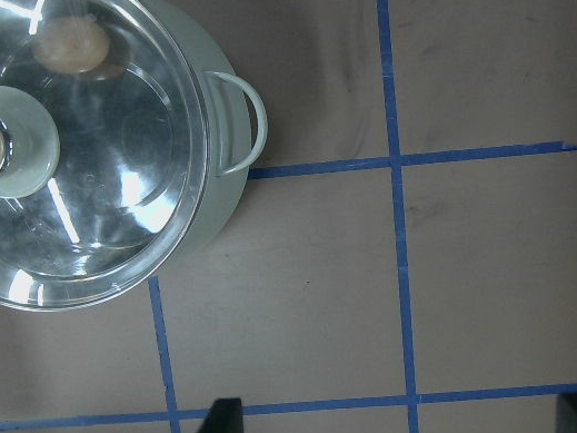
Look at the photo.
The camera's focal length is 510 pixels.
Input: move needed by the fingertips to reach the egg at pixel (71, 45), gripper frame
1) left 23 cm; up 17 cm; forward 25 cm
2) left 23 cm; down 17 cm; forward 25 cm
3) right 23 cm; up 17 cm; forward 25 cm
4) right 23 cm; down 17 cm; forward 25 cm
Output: 1
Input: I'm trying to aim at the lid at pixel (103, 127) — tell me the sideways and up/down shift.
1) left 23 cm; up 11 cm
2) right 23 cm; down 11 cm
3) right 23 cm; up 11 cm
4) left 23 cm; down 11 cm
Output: 1
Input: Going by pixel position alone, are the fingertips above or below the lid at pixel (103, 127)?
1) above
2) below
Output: 2
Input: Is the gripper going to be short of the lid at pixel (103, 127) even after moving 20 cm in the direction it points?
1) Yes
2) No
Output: 1
